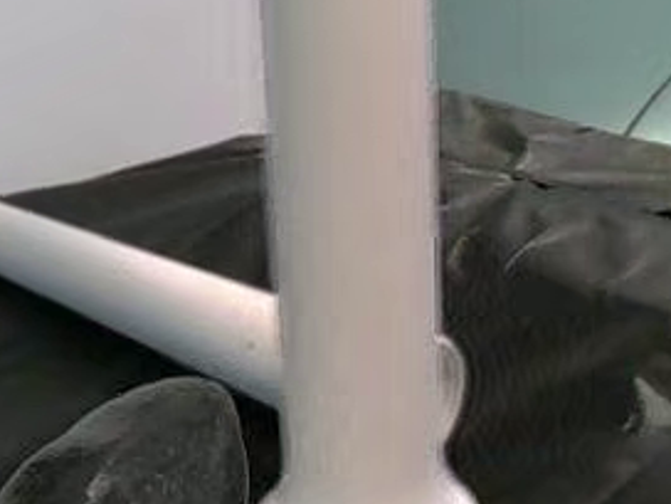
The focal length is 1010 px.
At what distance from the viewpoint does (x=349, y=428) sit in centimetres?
23.4

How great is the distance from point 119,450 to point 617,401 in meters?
0.290

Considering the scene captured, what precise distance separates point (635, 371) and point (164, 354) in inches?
7.15

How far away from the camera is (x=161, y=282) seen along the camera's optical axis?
0.398 m

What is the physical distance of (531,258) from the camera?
1.523 feet

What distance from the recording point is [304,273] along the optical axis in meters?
0.225

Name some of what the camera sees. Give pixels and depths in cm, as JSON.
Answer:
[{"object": "upright leg", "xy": [346, 181], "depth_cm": 21.7}]

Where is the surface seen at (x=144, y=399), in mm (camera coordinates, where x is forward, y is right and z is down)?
(94, -17, 14)

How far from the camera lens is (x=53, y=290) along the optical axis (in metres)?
0.441

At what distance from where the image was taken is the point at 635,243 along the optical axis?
1.535 ft

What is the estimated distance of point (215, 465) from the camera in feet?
0.312

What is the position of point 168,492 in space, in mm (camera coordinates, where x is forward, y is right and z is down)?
(83, -13, 20)

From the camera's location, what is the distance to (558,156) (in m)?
0.600
